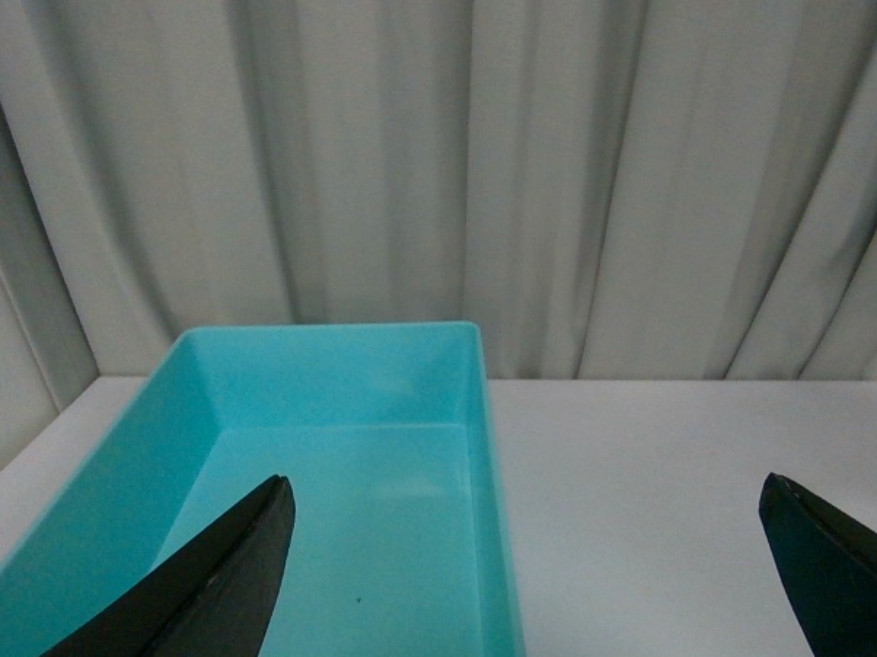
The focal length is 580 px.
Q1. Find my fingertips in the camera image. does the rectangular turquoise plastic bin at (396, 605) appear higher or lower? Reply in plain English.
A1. In the camera image, the rectangular turquoise plastic bin at (396, 605) appears lower than the fingertips.

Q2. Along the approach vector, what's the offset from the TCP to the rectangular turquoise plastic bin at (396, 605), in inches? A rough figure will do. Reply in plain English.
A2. Roughly 6 inches ahead of the tips.

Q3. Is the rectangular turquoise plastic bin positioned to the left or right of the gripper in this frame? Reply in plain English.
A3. For the rectangular turquoise plastic bin, it's left.

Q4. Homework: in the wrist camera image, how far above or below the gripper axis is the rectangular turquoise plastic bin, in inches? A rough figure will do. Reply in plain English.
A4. Just 10 inches down.

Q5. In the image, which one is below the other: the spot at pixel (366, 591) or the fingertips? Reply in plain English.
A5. In the image, the spot at pixel (366, 591) is below the fingertips.

